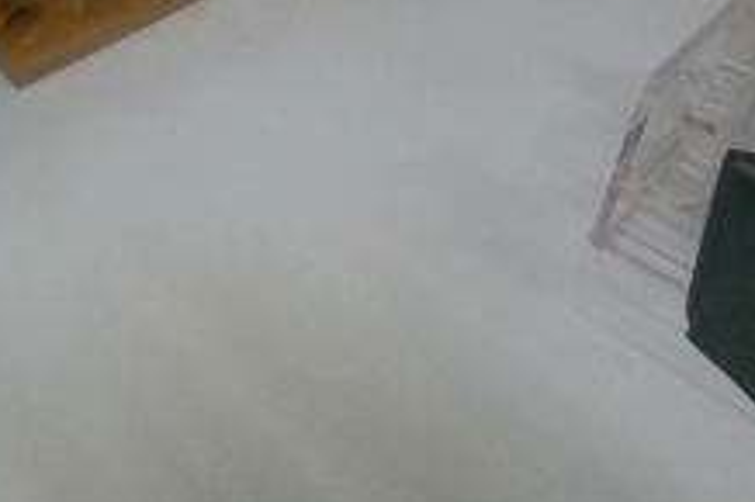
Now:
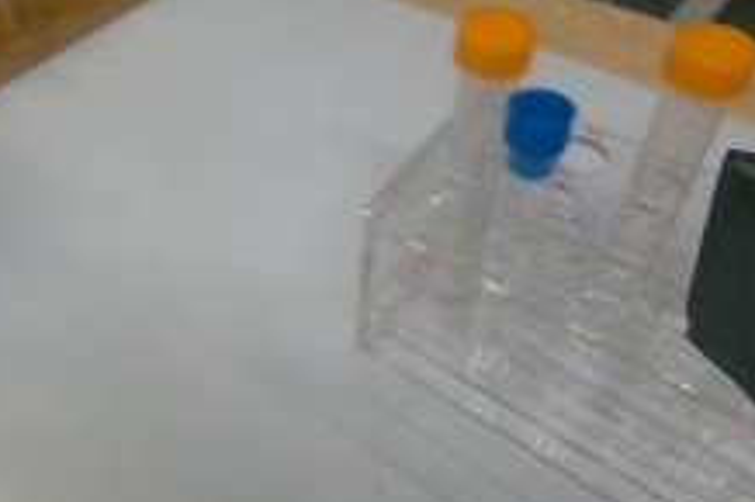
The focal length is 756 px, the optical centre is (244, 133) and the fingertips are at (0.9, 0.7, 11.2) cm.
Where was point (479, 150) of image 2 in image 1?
out of view
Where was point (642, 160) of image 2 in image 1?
out of view
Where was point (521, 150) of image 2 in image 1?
out of view
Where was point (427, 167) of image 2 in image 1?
[704, 51]
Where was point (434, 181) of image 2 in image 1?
[709, 65]
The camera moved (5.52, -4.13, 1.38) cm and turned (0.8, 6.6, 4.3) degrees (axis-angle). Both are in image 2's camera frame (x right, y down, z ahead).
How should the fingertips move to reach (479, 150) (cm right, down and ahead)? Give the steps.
Same point in image 1: out of view, so can't triangulate
Depth ≈ 23.7 cm
Right of the camera = (x − centre x) × depth / focal length = (479 − 244) × 23.7 / 756 = 7.4 cm
Down from the camera = (y − centre y) × depth / focal length = (150 − 133) × 23.7 / 756 = 0.5 cm
Offset = (right, down, depth) − fingertips = (7.4, 0.5, 23.7) − (0.9, 0.7, 11.2) = (6.5, -0.2, 12.5) cm
Between the fingers? no
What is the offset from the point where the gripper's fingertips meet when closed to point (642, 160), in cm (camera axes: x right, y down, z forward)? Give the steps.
Same point in image 1: out of view, so can't triangulate
Depth ≈ 22.0 cm
Right of the camera = (x − centre x) × depth / focal length = (642 − 244) × 22.0 / 756 = 11.6 cm
Down from the camera = (y − centre y) × depth / focal length = (160 − 133) × 22.0 / 756 = 0.8 cm
Offset = (right, down, depth) − fingertips = (11.6, 0.8, 22.0) − (0.9, 0.7, 11.2) = (10.7, 0.1, 10.8) cm
Between the fingers? no
